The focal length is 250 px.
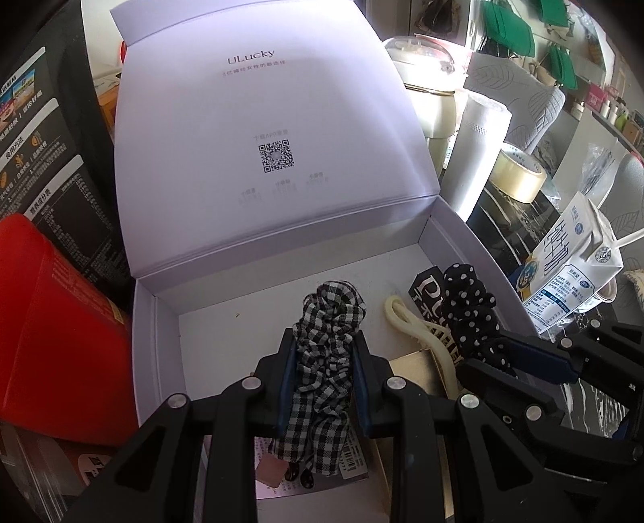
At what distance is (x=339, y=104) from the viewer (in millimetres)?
139

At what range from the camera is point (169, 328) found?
5.87 inches

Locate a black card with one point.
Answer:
(426,298)

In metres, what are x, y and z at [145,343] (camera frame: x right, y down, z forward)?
(-0.104, 0.042, 0.115)

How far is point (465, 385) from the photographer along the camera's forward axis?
9.6 centimetres

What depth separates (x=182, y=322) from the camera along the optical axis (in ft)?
0.548

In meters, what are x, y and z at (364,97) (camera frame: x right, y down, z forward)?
(0.030, -0.123, 0.141)

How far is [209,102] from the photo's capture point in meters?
0.122

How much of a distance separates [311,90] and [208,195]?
98 millimetres

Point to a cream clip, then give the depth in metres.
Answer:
[406,322], 0.158 metres

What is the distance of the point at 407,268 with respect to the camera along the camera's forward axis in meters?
0.191

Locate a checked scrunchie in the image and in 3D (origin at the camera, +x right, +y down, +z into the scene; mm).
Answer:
(326, 362), at (2, 39, 103)

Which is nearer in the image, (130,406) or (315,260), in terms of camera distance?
(130,406)

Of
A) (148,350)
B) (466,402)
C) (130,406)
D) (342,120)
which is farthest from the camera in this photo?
(342,120)

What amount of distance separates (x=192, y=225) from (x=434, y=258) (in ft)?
0.590

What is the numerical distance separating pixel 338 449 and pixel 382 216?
0.142 meters

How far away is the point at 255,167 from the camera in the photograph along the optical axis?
0.134 meters

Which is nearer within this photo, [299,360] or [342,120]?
[299,360]

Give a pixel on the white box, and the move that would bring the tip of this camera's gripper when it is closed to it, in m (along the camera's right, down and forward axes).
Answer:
[159,350], offset (-0.102, 0.015, -0.004)

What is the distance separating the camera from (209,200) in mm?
131

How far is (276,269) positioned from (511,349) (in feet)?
0.497
